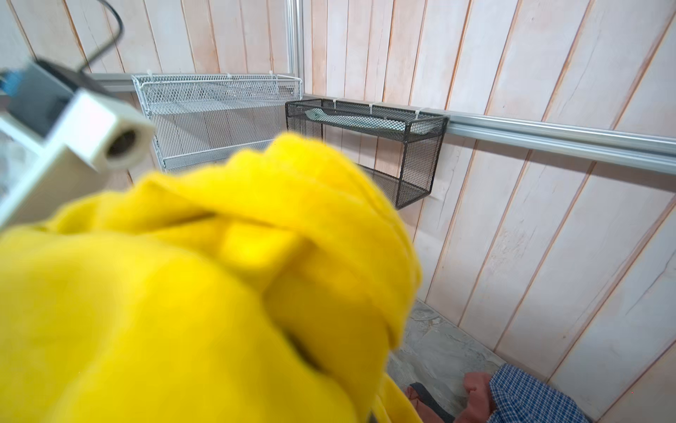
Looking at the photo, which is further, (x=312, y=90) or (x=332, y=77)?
(x=312, y=90)

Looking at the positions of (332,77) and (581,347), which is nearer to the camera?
(581,347)

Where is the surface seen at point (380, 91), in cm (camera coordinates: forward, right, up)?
(52.2, 12.9, 24.1)

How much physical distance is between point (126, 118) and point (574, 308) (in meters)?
0.58

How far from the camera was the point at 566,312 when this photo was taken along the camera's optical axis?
368mm

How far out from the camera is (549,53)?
31.6 centimetres

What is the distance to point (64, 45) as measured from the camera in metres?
0.42

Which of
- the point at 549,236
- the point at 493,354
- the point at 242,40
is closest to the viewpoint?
the point at 549,236

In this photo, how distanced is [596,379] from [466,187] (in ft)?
1.07

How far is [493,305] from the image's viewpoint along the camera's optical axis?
0.45 metres

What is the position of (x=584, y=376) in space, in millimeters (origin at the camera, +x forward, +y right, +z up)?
(369, 411, -247)

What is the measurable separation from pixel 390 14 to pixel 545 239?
463 mm

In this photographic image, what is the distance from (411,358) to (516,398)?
0.15m

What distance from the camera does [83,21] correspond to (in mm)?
429

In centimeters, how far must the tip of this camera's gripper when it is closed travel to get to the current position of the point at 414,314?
49.6

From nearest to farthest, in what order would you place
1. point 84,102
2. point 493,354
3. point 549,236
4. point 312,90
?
point 84,102 → point 549,236 → point 493,354 → point 312,90

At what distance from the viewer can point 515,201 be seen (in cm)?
38.5

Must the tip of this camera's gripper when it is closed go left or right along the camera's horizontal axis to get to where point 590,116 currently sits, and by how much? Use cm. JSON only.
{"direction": "right", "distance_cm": 34.6}

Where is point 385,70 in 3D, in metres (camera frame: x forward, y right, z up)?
(0.500, 0.134, 0.272)

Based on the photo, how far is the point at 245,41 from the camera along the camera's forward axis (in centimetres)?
59.6

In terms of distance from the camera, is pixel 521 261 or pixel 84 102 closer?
pixel 84 102

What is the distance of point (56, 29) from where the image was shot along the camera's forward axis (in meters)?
0.41

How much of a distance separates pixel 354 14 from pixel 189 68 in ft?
1.28

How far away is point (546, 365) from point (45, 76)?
26.21 inches

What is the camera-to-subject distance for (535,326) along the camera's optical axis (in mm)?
404

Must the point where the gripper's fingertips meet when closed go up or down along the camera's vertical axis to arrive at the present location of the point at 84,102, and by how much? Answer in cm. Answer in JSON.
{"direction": "up", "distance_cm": 9.7}

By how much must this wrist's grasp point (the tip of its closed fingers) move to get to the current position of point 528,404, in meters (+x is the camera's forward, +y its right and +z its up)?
(0.228, 0.284, -0.201)
